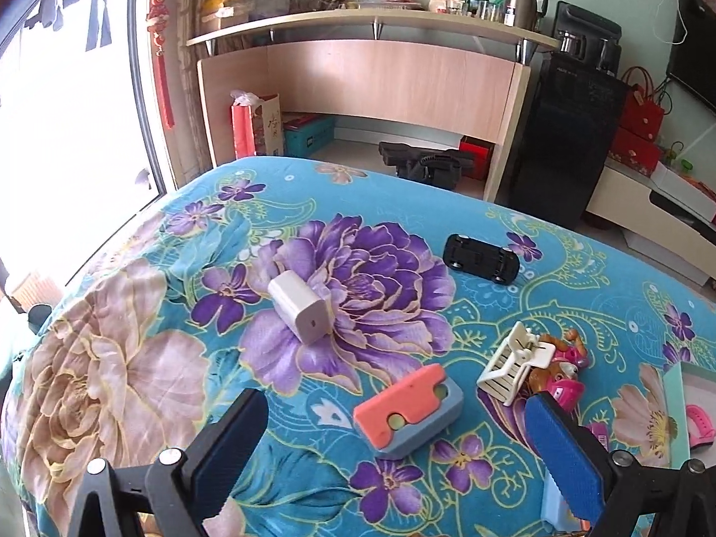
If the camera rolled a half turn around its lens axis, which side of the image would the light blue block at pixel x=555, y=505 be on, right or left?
left
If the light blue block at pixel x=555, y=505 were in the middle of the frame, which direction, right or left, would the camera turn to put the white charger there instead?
left
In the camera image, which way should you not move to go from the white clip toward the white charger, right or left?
right
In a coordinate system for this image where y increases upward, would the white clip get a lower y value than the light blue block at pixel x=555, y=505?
no
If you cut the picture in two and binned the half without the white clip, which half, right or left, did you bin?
left
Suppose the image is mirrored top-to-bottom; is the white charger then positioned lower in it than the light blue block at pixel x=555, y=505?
yes
